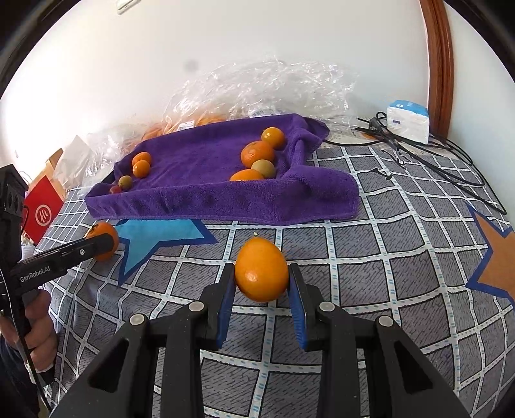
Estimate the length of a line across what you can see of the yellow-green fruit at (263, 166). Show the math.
Real size ≈ 2.7 cm
Endpoints: (255, 161), (275, 175)
Apparent size = √((275 − 255)² + (175 − 161)²) = 24 px
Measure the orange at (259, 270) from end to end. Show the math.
Real size ≈ 3.5 cm
Endpoints: (239, 250), (282, 293)
Apparent size = √((282 − 239)² + (293 − 250)²) = 61 px
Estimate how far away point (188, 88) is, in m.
0.365
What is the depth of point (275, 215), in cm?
17.4
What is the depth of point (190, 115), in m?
0.403
